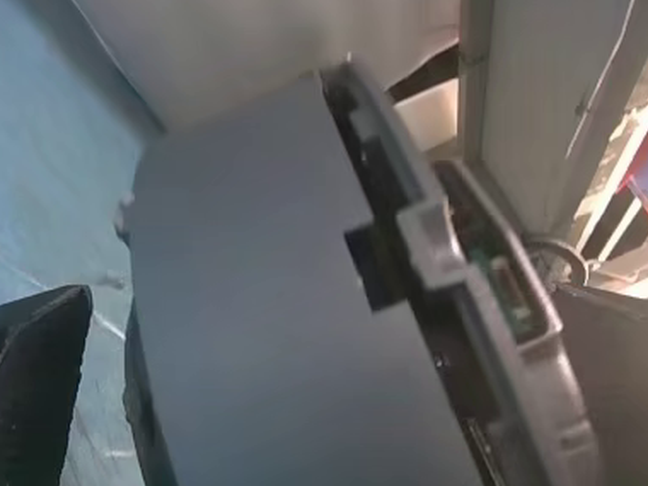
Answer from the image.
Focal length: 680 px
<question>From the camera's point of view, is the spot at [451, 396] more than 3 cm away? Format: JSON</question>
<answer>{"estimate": true}</answer>
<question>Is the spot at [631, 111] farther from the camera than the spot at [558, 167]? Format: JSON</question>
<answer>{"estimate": false}</answer>
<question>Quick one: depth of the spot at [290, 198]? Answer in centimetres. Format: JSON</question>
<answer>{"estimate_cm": 7.9}</answer>
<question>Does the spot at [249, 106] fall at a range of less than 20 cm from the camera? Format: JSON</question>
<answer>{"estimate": true}</answer>
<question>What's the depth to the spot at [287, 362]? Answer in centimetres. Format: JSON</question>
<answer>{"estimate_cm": 7.1}</answer>
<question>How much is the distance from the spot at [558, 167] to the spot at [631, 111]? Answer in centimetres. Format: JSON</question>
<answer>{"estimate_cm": 14.4}</answer>
